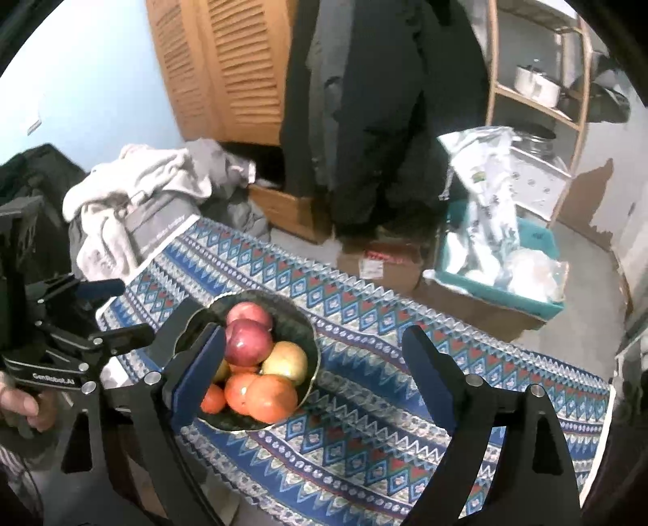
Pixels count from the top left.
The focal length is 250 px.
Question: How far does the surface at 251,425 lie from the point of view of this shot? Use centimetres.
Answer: 28.4

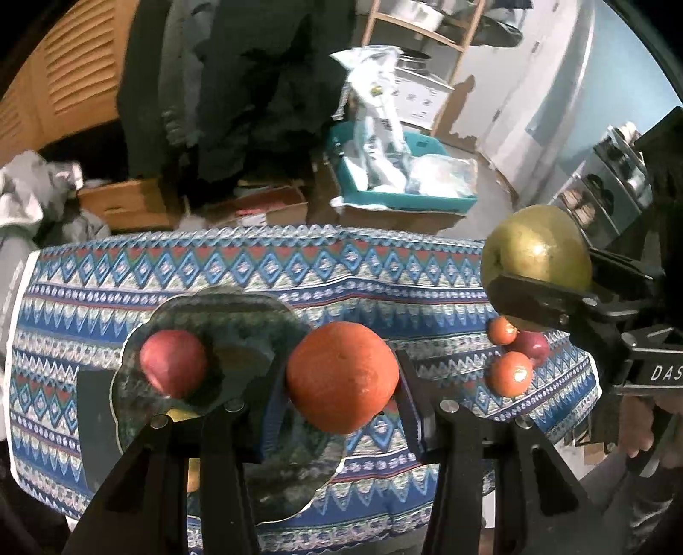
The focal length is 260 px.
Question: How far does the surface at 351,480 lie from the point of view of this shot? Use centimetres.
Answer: 22.0

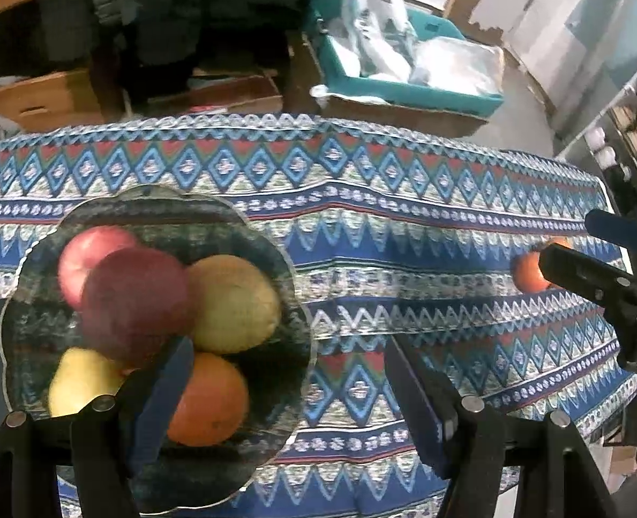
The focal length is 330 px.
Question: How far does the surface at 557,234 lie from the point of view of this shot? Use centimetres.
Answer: 39.8

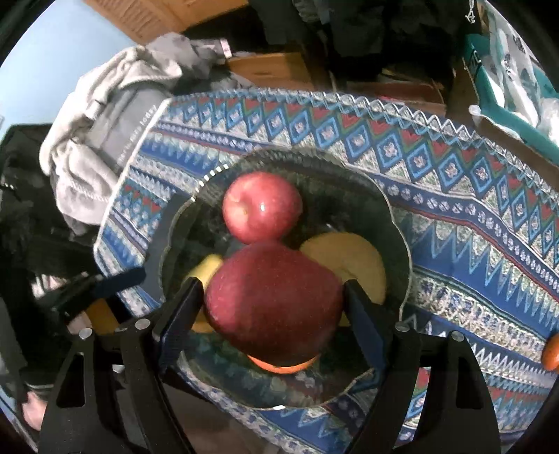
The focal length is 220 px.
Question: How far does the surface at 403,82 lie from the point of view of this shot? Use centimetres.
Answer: 43.4

